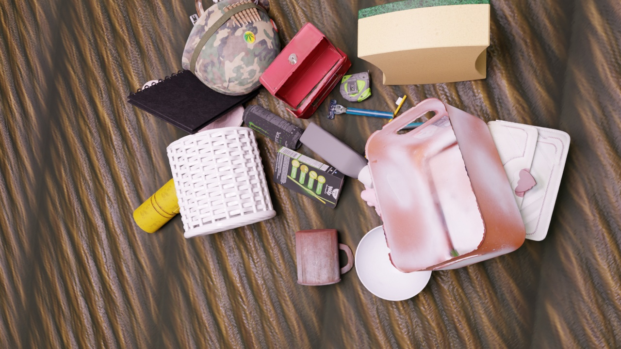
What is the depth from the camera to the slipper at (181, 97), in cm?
101.1
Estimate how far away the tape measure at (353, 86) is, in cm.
91.9
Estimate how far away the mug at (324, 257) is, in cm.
91.5
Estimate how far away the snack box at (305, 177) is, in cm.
93.1
